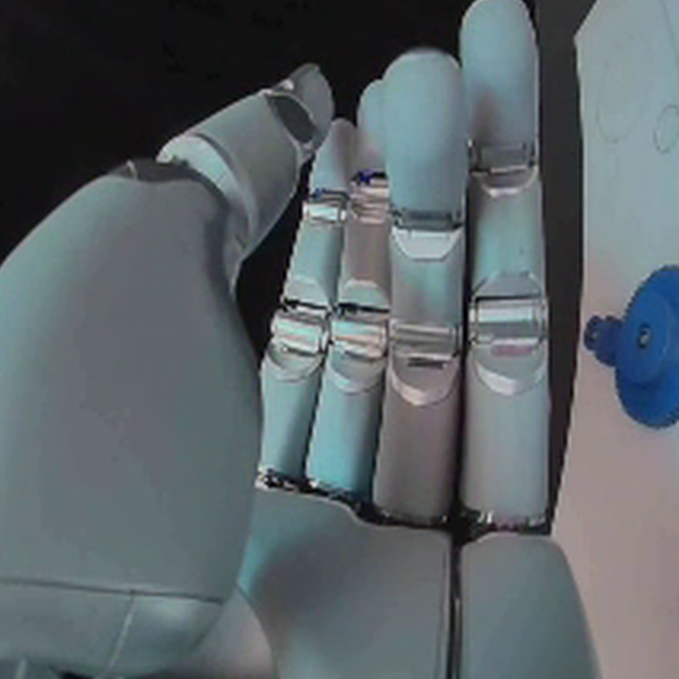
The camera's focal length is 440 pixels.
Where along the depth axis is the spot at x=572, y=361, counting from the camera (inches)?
10.6
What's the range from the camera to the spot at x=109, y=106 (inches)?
27.7
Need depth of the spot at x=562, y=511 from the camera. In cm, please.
24.0
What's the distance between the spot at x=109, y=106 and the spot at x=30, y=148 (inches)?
7.3
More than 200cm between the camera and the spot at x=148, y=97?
no
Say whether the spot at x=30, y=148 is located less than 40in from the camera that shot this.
yes
